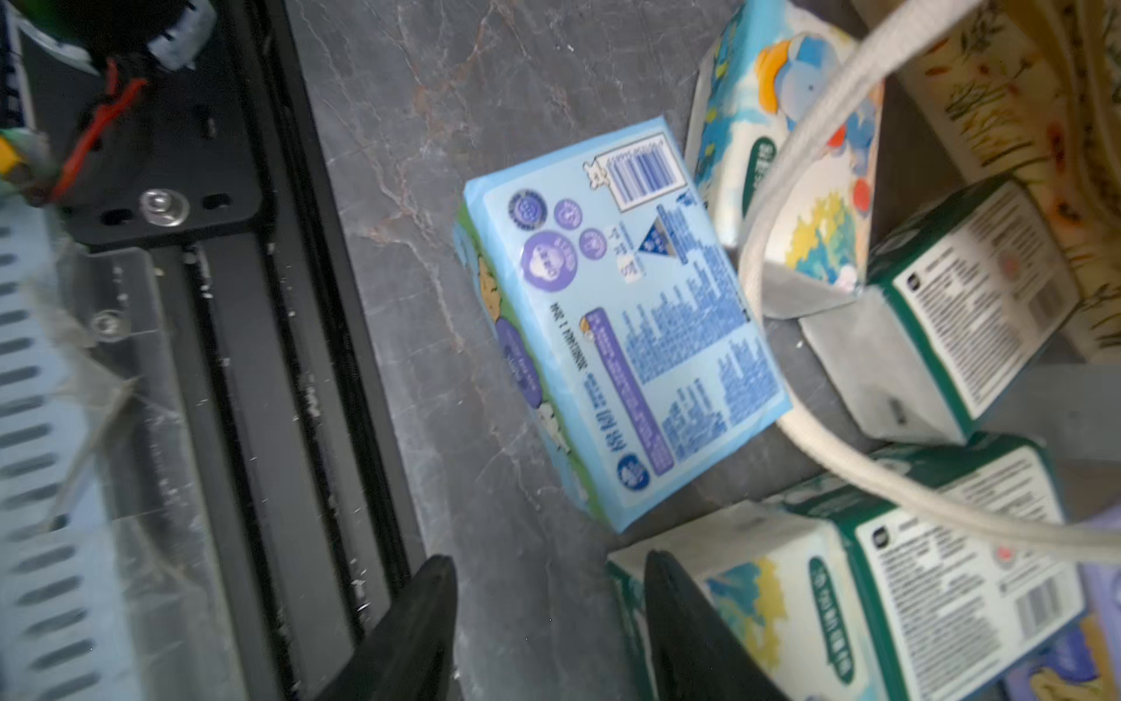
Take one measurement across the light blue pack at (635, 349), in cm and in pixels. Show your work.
True size ≈ 13.4 cm
Opposite edges: (546, 155), (694, 477)
Size in the image = √((694 − 546)² + (477 − 155)²) = 354 px
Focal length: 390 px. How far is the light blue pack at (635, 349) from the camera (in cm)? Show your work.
Distance from the camera = focal length × true size ÷ size in the image = 390 × 13.4 ÷ 354 = 14.8 cm
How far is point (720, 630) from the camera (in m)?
0.068
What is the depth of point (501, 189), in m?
0.153
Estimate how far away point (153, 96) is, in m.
0.168
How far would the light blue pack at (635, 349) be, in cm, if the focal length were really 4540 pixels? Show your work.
Distance from the camera = focal length × true size ÷ size in the image = 4540 × 13.4 ÷ 354 = 171.9 cm
